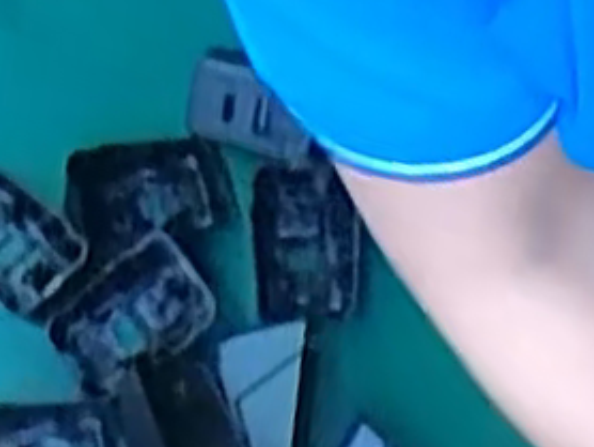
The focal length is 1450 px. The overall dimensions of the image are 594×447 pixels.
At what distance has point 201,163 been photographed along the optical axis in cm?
63.0

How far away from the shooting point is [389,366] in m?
0.627

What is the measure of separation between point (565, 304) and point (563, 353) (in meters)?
0.013

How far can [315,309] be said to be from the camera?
2.061 ft

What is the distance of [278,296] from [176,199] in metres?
0.062

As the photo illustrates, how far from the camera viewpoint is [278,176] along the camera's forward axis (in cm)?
62.6

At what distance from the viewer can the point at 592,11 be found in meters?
0.284

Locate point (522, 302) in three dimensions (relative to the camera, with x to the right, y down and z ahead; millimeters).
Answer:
(57, 20, 377)

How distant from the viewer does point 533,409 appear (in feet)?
1.270

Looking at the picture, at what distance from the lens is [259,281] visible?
619 millimetres

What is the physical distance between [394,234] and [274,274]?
0.790 feet

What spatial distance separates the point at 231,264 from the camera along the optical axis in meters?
0.623

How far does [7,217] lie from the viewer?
61.5 cm

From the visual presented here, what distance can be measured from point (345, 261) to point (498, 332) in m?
0.255

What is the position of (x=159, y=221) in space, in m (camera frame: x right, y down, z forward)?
(-0.060, -0.001, 0.628)

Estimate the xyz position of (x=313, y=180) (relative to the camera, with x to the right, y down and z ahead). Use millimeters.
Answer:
(7, -19, 636)

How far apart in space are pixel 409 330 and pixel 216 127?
4.73 inches
